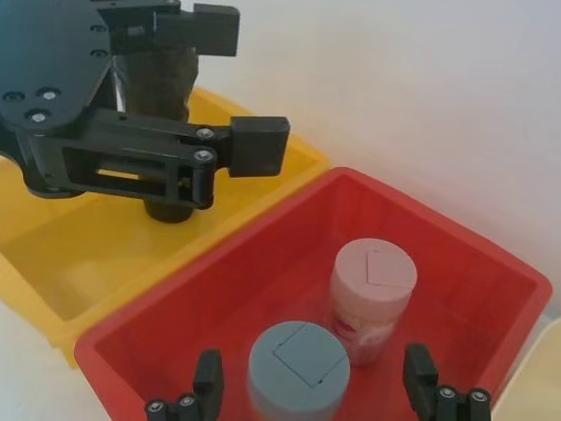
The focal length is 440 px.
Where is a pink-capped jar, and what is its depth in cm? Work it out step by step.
Position in the image: (374, 275)
Edge pixels: (330, 286), (400, 315)
Span in pixels = √((400 − 330)² + (315 − 286)²) = 76 px
Real span ≈ 4.5 cm
Distance from the camera = focal length × real span / span in pixels = 440 × 4.5 / 76 = 26.1 cm
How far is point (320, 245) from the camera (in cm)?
38.0
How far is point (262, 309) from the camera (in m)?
0.33
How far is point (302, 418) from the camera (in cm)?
19.9
